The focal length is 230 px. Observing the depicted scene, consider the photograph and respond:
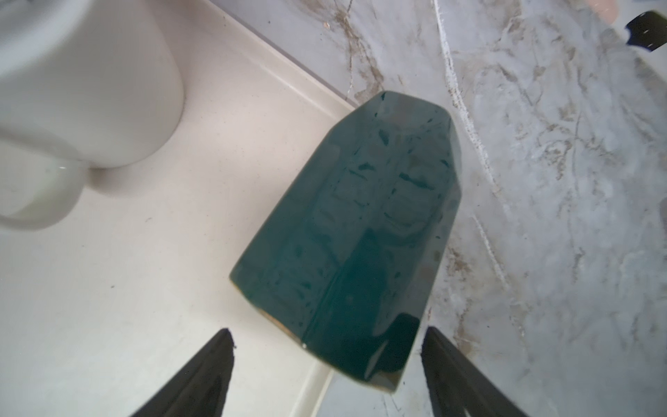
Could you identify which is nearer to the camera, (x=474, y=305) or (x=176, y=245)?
(x=176, y=245)

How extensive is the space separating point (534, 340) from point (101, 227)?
1.076 feet

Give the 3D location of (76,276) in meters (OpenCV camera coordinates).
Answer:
(-0.130, 0.033, 0.120)

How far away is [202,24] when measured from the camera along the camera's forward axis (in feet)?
0.472

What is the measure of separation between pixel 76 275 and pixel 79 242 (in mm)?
15

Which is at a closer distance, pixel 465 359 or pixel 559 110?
pixel 465 359

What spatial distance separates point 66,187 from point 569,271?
37.4 centimetres

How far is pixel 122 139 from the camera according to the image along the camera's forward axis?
0.352 ft

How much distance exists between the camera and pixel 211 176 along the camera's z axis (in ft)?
0.461

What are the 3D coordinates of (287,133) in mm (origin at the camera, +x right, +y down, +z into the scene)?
(-27, -46, 155)

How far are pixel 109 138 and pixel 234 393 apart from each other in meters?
0.140

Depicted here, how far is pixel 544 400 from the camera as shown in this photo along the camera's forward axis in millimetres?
204

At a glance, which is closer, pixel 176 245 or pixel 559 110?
pixel 176 245

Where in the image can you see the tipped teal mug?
(360,224)

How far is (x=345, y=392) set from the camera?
15.6 cm

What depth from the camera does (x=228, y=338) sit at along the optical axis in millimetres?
90

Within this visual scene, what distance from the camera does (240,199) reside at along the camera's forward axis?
0.144m

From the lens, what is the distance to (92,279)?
4.79 inches
